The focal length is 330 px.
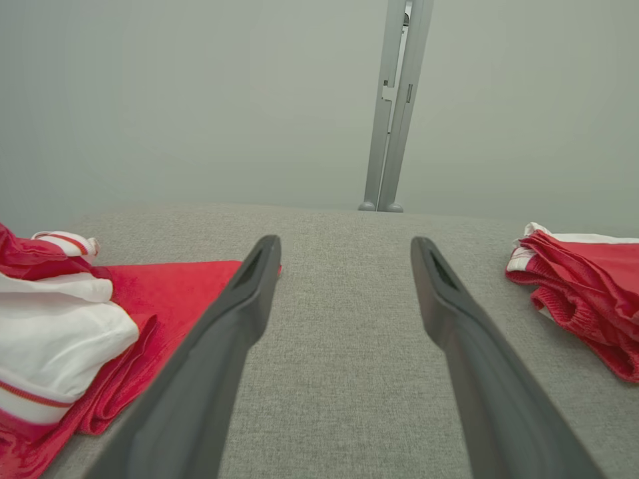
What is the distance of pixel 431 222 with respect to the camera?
0.427m

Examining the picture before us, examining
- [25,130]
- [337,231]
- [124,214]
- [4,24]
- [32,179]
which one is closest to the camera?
[337,231]

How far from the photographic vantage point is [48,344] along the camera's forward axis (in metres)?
0.174

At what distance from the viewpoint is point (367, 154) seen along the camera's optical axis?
699 millimetres

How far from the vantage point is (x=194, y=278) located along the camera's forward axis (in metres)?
0.282

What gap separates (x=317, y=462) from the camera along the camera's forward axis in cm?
17.9

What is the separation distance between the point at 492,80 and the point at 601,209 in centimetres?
44.6

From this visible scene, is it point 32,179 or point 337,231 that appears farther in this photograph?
point 32,179

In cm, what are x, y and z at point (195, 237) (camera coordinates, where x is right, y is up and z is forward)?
(-13.4, 0.3, 35.9)

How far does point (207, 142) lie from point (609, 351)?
706mm

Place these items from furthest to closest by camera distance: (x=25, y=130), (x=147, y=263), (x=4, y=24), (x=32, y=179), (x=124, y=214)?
1. (x=32, y=179)
2. (x=25, y=130)
3. (x=4, y=24)
4. (x=124, y=214)
5. (x=147, y=263)

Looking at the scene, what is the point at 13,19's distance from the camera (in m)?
0.567

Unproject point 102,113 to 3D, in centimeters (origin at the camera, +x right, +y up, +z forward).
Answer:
(-43.8, 25.6, 65.7)

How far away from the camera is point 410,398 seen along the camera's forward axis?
8.22 inches

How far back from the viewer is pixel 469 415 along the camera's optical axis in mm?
64

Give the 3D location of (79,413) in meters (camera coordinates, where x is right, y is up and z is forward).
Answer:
(-0.133, -0.096, 0.184)

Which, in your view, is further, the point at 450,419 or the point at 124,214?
the point at 124,214

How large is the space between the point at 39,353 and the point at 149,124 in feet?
2.011

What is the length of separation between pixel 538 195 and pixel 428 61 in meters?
0.410

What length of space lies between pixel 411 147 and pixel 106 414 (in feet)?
2.171

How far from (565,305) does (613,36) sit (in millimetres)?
651

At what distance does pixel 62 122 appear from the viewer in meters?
0.667

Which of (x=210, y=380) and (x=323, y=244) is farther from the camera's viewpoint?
(x=323, y=244)
